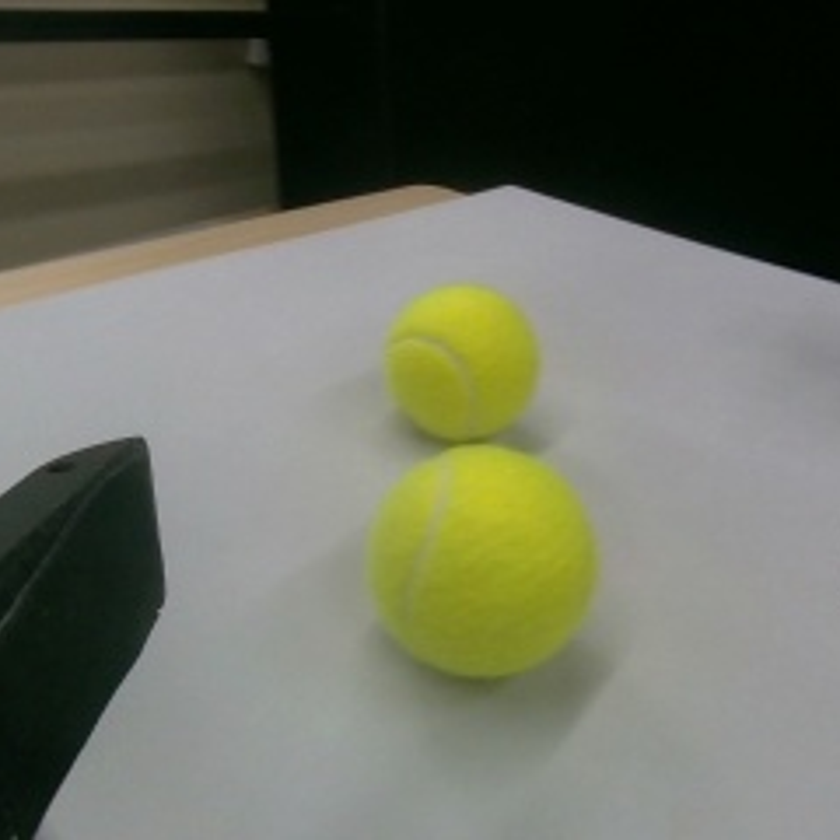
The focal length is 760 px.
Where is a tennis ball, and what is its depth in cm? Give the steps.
Pixel: (481, 575)
Endpoints: (445, 671), (517, 455)
Apparent size = √((517 - 445)² + (671 - 455)²) = 228 px
Actual size ≈ 6.2 cm
Depth = focal length × actual size / apparent size = 760 × 6.2 / 228 = 20.7 cm
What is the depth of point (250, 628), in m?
0.24
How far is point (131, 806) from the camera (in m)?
0.18
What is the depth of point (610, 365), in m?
0.41
